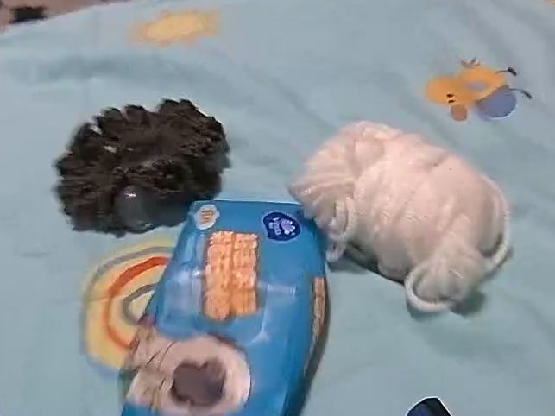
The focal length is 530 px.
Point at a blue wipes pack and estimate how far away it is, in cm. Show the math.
Pixel: (222, 358)
Opposite edges: (146, 309), (312, 370)
Size in the image = √((312 - 146)² + (370 - 309)²) = 177 px
Real size ≈ 4.8 cm
Distance = focal length · real size / size in the image = 530 · 4.8 / 177 = 14.4 cm
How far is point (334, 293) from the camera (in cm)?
15.4
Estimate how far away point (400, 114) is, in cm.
21.0
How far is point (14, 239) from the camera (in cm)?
20.2
